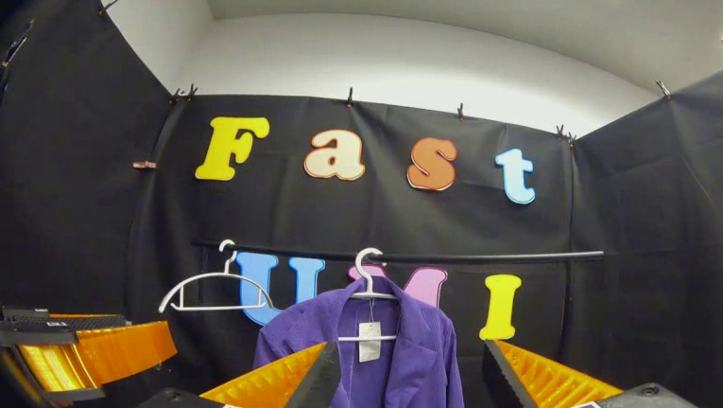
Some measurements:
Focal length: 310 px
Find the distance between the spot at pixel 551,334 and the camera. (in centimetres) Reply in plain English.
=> Seen from the camera, the spot at pixel 551,334 lies at a depth of 90.4 centimetres.
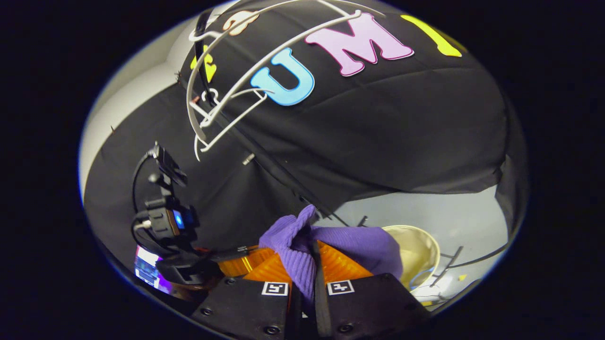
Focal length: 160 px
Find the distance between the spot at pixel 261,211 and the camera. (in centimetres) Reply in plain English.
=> Seen from the camera, the spot at pixel 261,211 lies at a depth of 117.5 centimetres.
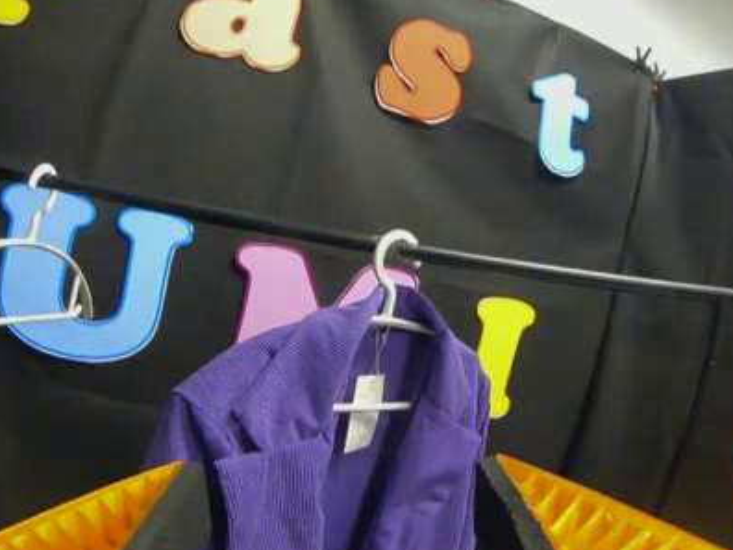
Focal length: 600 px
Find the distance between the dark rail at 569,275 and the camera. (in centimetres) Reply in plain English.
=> Seen from the camera, the dark rail at 569,275 lies at a depth of 56.2 centimetres.
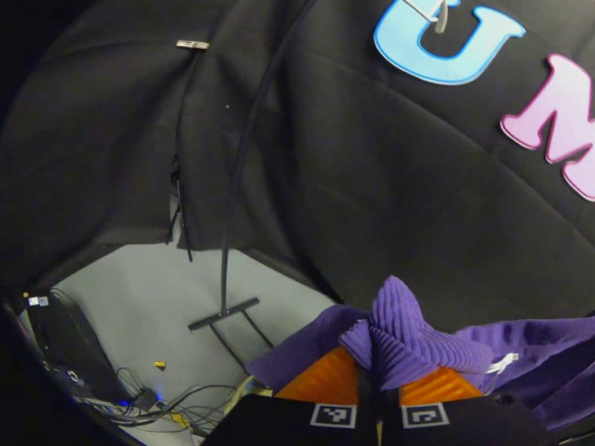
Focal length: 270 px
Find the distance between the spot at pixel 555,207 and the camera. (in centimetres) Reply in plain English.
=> Seen from the camera, the spot at pixel 555,207 lies at a depth of 40.2 centimetres.
